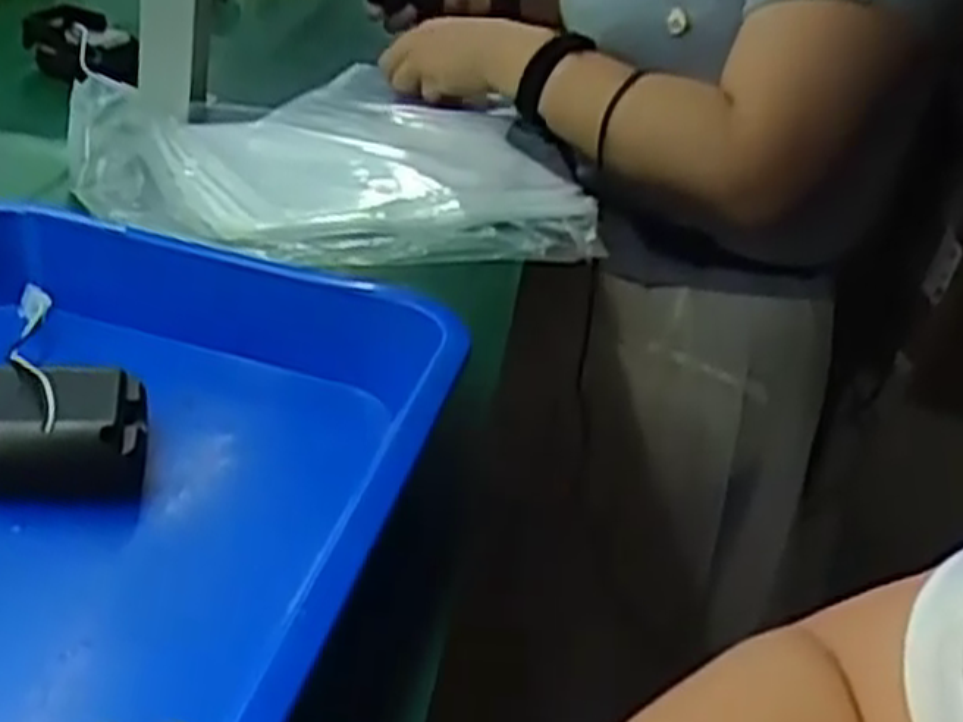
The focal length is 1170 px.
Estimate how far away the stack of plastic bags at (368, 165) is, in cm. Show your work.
Endpoints: (75, 196), (567, 179)
Physical size ≈ 32.7 cm
Size in pixels = √((567 - 75)² + (196 - 179)²) = 492 px
Distance from the camera = focal length × physical size / size in pixels = 1170 × 32.7 / 492 = 77.8 cm
